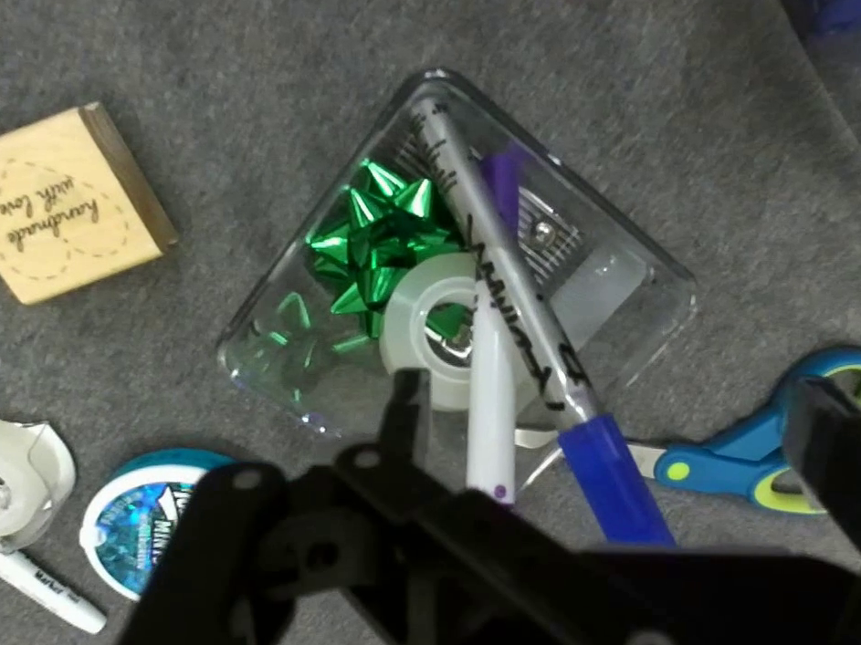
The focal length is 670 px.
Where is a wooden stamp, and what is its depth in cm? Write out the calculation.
Location: (48, 208)
Opposite edges: (21, 127), (85, 284)
Size in the image = √((85 - 21)² + (284 - 127)²) = 170 px
Physical size ≈ 5.2 cm
Depth = focal length · physical size / size in the image = 670 · 5.2 / 170 = 20.5 cm
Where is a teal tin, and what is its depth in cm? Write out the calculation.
Location: (136, 527)
Opposite edges: (97, 573), (185, 448)
Size in the image = √((185 - 97)² + (573 - 448)²) = 153 px
Physical size ≈ 6.6 cm
Depth = focal length · physical size / size in the image = 670 · 6.6 / 153 = 28.9 cm
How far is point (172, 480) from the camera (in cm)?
26.7
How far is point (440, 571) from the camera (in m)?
0.09
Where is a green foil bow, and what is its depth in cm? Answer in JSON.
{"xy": [387, 236], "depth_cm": 22.7}
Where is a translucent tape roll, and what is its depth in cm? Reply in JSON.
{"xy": [405, 314], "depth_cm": 22.3}
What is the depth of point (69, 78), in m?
0.22
